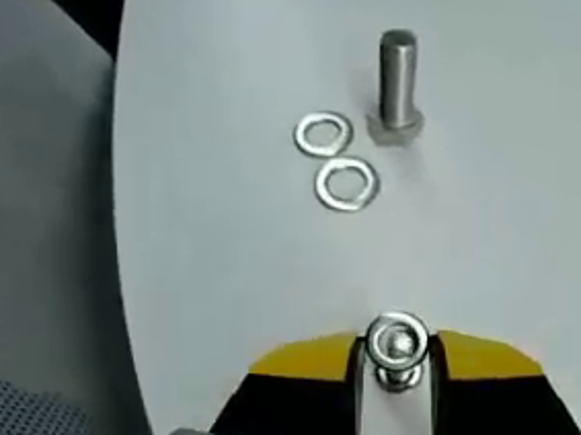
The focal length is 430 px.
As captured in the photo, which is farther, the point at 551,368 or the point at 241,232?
the point at 241,232

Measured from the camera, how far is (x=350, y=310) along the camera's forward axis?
201 millimetres

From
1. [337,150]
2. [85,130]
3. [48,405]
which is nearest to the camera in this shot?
[48,405]

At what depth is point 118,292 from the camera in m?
0.249

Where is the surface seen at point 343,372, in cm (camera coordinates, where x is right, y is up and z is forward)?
(1.1, -3.5, 9.3)

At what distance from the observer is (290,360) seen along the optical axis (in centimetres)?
9.9

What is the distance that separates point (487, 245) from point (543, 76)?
0.149 metres

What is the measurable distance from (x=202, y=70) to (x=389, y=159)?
0.542ft

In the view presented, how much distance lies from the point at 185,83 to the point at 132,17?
151mm

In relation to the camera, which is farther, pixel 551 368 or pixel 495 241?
pixel 495 241

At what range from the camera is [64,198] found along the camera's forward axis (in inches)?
10.45

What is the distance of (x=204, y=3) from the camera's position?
1.249 ft

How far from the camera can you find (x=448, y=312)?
19.1 centimetres

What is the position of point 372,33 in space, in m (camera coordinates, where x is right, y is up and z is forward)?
(0.061, 0.142, 0.313)

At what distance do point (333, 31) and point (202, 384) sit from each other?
10.58 inches

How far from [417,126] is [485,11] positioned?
0.165m

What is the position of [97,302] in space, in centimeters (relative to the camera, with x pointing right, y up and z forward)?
(-11.6, -5.3, 23.9)

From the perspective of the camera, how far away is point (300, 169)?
251 mm

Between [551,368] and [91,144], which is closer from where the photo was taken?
[551,368]

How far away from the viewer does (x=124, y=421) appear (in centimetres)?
19.7

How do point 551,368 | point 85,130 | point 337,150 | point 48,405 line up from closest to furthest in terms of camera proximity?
point 551,368 < point 48,405 < point 337,150 < point 85,130

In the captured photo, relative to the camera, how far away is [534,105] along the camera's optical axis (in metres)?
0.248

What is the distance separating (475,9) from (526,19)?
4.6cm
